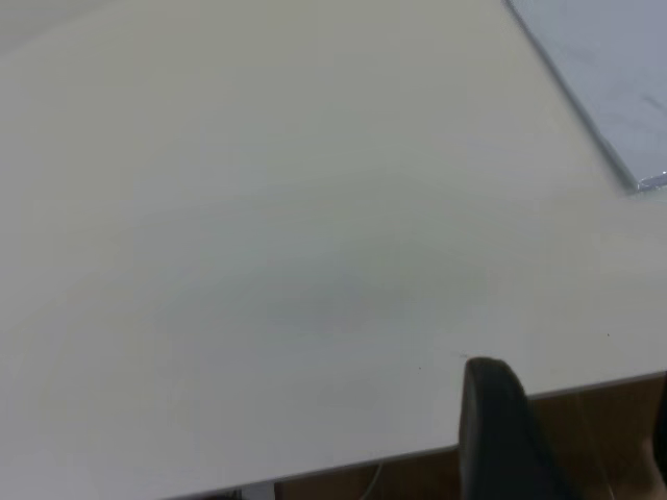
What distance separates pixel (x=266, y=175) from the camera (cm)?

Depth: 55.0cm.

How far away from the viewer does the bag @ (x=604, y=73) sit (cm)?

Looks like 56.5cm.

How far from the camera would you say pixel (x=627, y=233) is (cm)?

Its depth is about 50.5cm.

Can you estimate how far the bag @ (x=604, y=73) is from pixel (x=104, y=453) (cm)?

Looks like 51.3cm.

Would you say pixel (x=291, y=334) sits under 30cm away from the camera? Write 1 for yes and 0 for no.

0

